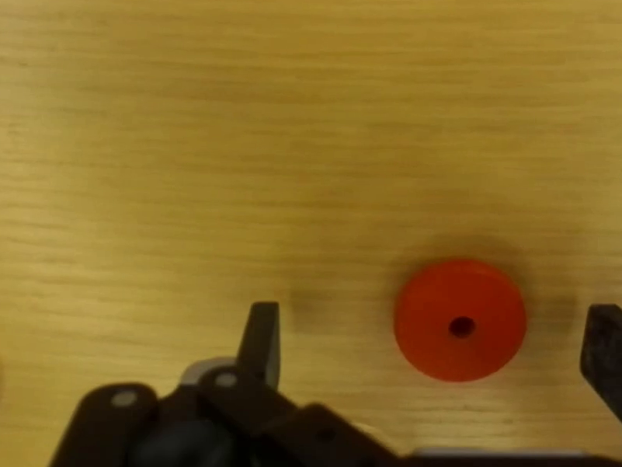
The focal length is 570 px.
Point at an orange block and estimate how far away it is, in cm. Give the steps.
Pixel: (460, 303)
Edges: (394, 320), (526, 320)
Apparent span = 526 - 394 = 132 px
Real span ≈ 3.7 cm
Distance = focal length × real span / apparent span = 570 × 3.7 / 132 = 16.0 cm
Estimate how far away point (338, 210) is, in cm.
16.1
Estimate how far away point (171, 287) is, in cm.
17.1
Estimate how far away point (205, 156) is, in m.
0.157
